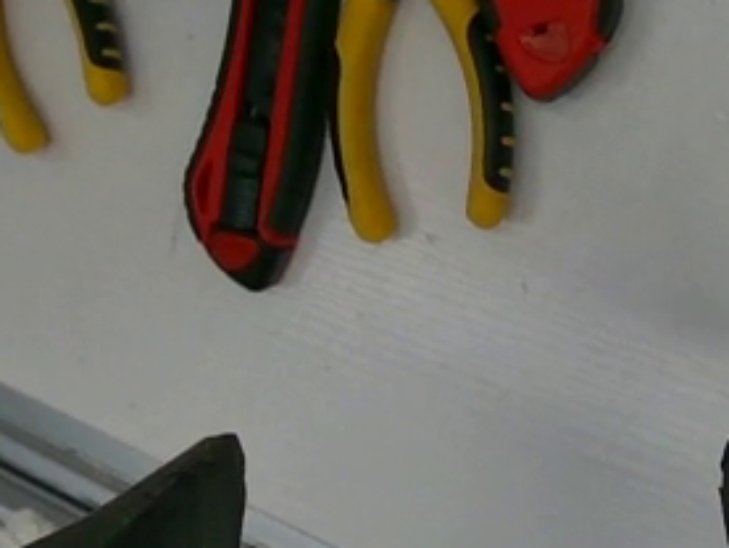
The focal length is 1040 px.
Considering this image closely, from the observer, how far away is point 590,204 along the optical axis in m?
0.291

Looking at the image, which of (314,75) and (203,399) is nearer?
(314,75)

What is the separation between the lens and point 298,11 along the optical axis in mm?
312

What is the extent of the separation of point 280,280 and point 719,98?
5.84 inches

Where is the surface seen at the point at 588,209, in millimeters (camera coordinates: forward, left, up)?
(292, -64, 18)

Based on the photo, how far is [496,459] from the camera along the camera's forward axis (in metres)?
0.313

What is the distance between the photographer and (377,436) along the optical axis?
33.1 cm

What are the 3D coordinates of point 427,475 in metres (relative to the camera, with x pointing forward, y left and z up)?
(0.324, -0.020, -0.063)

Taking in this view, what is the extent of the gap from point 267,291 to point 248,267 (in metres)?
0.016

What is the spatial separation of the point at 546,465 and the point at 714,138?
108 millimetres

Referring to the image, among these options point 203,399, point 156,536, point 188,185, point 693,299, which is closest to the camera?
point 156,536

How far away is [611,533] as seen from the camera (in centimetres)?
29.8

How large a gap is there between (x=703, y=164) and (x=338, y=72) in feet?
0.363

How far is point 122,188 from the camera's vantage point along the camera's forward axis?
36.6 cm

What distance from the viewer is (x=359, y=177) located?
1.021 feet

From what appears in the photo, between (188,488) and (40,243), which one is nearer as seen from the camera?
(188,488)

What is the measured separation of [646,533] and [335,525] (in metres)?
0.103

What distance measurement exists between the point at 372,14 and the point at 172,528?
21.5cm

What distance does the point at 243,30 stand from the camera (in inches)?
12.61

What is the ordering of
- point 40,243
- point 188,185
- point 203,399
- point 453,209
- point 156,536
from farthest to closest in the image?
point 40,243 → point 203,399 → point 188,185 → point 453,209 → point 156,536

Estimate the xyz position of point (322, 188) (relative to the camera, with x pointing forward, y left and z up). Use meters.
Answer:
(0.330, 0.012, 0.027)

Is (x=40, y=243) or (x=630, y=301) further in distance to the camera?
(x=40, y=243)

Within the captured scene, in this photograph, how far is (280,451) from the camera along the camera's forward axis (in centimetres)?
34.8
